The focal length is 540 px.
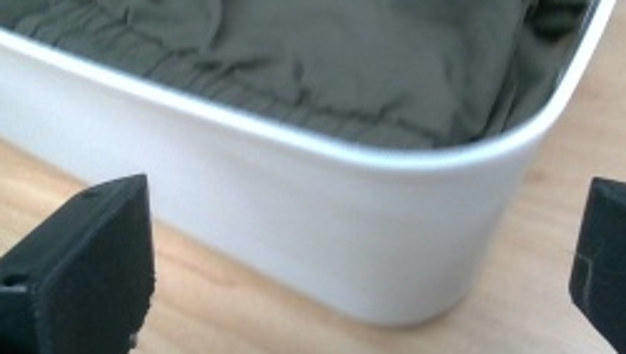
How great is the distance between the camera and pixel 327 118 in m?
0.23

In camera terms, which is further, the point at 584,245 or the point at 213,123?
the point at 213,123

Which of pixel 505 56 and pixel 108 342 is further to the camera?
pixel 505 56

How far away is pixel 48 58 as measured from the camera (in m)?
0.14

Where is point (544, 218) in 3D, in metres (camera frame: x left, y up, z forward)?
(-0.086, -0.015, 0.202)

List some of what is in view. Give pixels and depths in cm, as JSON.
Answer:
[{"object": "garment", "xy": [305, 8], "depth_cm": 27.0}]

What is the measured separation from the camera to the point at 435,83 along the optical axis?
234 mm

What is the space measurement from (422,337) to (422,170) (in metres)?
0.09

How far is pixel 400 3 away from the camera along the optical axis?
0.26 metres

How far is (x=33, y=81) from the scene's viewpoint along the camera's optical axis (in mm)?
152

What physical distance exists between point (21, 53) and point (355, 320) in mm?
127

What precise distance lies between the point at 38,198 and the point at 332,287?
13.2 cm

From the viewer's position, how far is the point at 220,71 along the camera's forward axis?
0.810ft

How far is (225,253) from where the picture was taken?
0.642 feet

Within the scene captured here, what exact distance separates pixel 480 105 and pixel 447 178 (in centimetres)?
12.9

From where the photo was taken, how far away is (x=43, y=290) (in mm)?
63

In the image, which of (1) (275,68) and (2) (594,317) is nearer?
(2) (594,317)

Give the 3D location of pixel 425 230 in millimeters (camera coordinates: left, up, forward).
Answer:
(-25, -12, 122)
